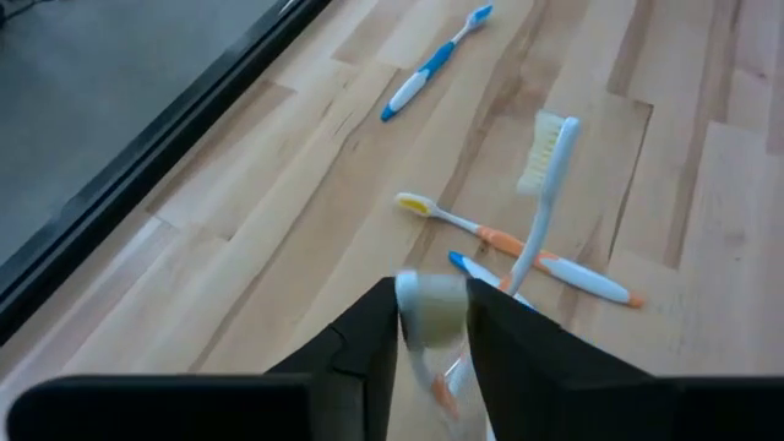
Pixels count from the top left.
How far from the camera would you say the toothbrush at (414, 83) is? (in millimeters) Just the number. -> 370
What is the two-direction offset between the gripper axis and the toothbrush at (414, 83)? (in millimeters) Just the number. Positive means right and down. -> (7, -52)
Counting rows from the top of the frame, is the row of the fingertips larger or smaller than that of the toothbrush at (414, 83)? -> larger
